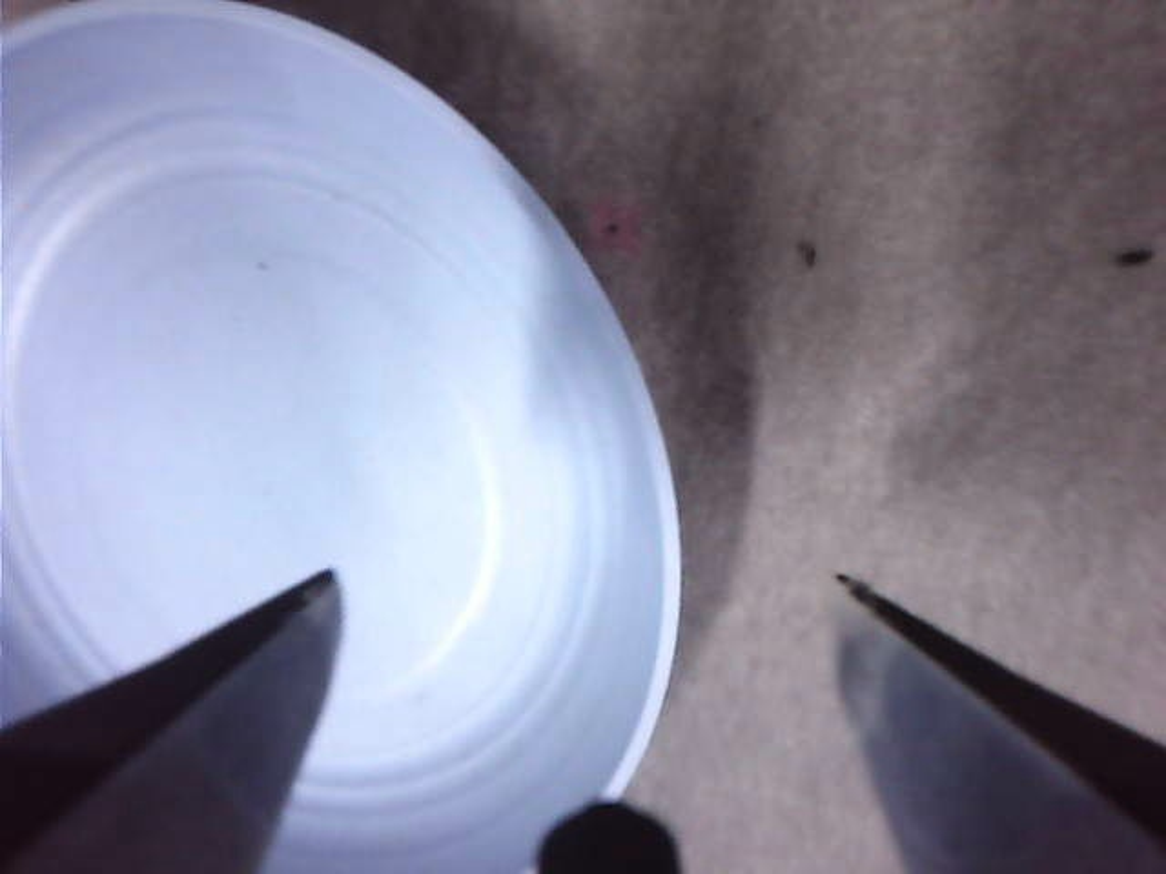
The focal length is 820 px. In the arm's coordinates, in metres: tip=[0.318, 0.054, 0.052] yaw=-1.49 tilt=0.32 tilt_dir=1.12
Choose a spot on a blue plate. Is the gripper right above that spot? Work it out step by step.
Blue plate: pixel (272, 421)
Going straight down, the gripper lands at: (639, 534)
Offset right in the picture ≈ -0.093 m
Offset up in the picture ≈ 0.015 m
Picture right, in the arm's axes = (cos(yaw), sin(yaw)) = (cos(-1.49), sin(-1.49)) = (0.081, -0.997)
Picture up, in the arm's axes = (-sin(yaw), cos(yaw)) = (0.997, 0.081)
Move = offset right × picture right + offset up × picture up = -0.093 × (0.081, -0.997) + 0.015 × (0.997, 0.081) = (0.007, 0.094) m
New position = tip + move = (0.318, 0.054) + (0.007, 0.094) = (0.325, 0.148) m
Length of the move = √(0.007² + 0.094²) = 0.094 m
Lined up (within 0.02 m)? 0.094 ≥ 0.02, so no
